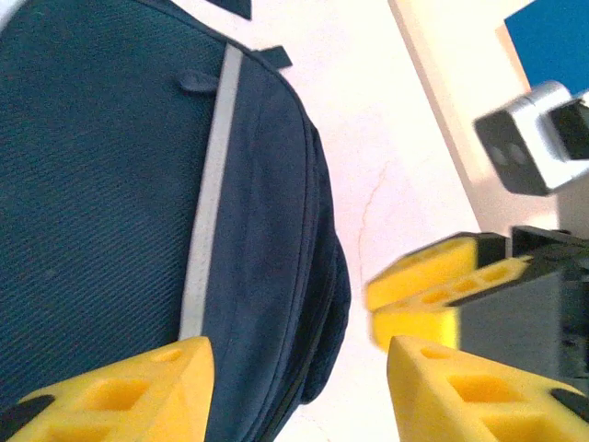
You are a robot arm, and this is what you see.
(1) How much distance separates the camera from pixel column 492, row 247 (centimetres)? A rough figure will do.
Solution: The depth is 18 cm.
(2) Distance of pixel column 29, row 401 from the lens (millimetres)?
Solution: Roughly 62 mm from the viewpoint.
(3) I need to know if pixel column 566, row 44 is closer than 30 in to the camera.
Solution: Yep
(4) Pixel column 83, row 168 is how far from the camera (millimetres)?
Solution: 165 mm or so.
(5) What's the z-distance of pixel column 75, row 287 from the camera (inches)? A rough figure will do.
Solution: 6 in or so.
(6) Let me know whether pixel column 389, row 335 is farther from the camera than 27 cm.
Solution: Nope
